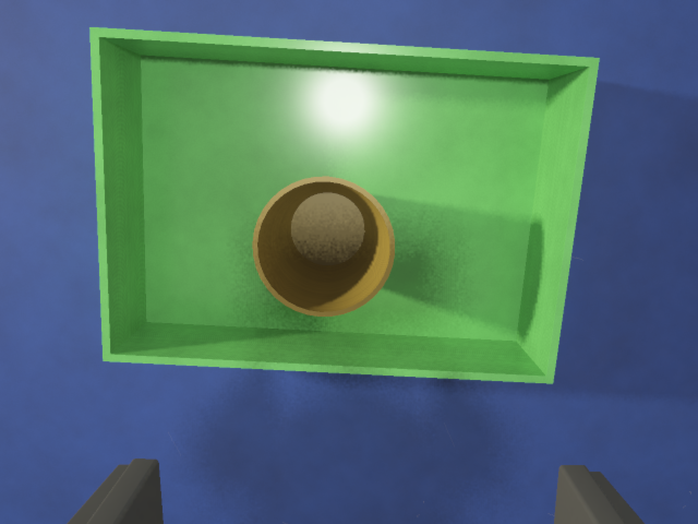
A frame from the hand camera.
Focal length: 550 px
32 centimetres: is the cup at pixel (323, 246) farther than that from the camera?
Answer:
yes
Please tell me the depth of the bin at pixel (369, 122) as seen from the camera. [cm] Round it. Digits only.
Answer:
39
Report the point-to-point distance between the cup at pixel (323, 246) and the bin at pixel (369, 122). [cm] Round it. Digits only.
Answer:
9
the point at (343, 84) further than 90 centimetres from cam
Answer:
no
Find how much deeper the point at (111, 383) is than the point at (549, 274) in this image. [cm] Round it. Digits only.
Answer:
7
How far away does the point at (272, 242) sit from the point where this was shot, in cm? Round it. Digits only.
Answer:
36
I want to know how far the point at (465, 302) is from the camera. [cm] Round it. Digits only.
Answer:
42
